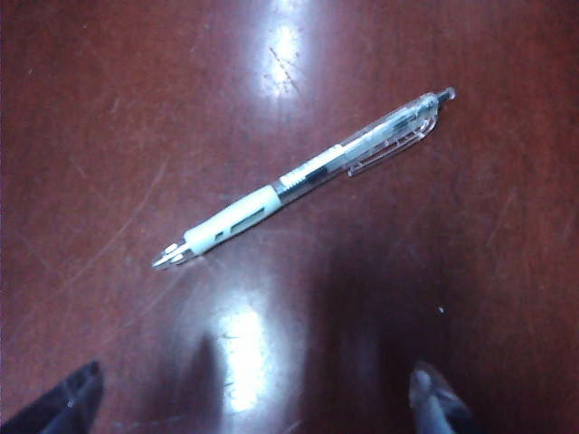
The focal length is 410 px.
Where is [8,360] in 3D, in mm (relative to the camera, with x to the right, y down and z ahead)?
(-116, 57, 165)

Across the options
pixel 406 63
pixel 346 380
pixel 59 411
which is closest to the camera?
pixel 59 411

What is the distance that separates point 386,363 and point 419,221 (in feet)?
0.19

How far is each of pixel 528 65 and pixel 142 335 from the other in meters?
0.20

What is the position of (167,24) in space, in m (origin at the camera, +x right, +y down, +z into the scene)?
(-0.062, -0.093, 0.198)

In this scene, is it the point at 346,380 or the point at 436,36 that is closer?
the point at 346,380

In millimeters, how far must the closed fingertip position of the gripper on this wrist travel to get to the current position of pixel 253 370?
67

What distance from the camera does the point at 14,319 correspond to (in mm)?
169

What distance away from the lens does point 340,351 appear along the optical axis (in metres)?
0.16

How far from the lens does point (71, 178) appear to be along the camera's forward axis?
0.18m

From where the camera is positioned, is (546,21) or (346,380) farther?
(546,21)

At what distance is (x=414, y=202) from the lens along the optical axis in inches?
6.72

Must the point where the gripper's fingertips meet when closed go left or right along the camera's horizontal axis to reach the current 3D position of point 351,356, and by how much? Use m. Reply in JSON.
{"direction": "right", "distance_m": 0.030}

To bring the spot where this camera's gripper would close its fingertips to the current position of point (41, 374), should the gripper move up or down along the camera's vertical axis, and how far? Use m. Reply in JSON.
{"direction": "down", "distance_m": 0.024}

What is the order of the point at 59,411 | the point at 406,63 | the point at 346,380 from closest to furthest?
1. the point at 59,411
2. the point at 346,380
3. the point at 406,63

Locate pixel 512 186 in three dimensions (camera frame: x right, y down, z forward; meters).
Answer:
(0.089, -0.013, 0.170)

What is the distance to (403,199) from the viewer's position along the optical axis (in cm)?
17.1

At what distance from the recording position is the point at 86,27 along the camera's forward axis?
0.20 metres

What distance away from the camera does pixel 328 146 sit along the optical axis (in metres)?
0.18

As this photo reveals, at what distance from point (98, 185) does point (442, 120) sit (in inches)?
6.01

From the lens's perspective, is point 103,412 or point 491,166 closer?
point 103,412

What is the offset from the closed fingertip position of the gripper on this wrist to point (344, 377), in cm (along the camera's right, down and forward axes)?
(2.7, 2.3, 6.1)

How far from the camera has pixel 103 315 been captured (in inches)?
6.57

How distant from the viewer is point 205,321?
0.16 m

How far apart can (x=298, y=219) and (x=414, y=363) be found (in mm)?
71
